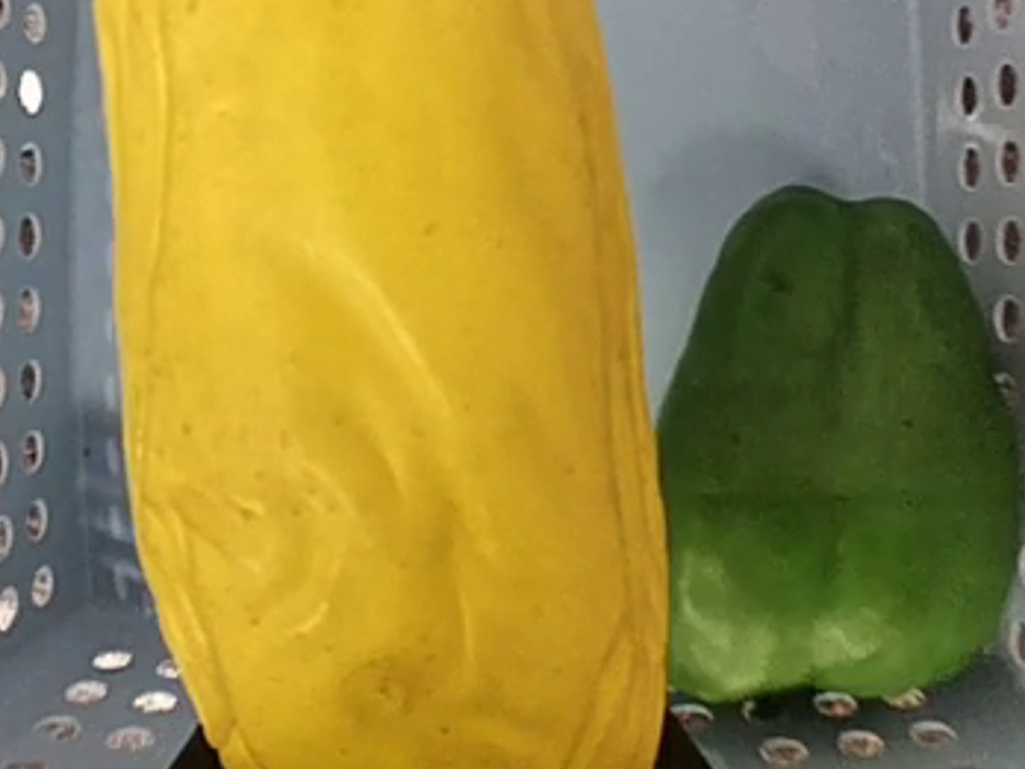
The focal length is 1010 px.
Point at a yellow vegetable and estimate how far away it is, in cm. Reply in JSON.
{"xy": [390, 446], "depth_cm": 6.1}
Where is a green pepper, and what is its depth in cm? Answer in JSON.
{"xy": [840, 469], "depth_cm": 14.8}
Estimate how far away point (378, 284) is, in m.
0.06
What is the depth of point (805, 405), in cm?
15.2
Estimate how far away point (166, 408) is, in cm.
6.7
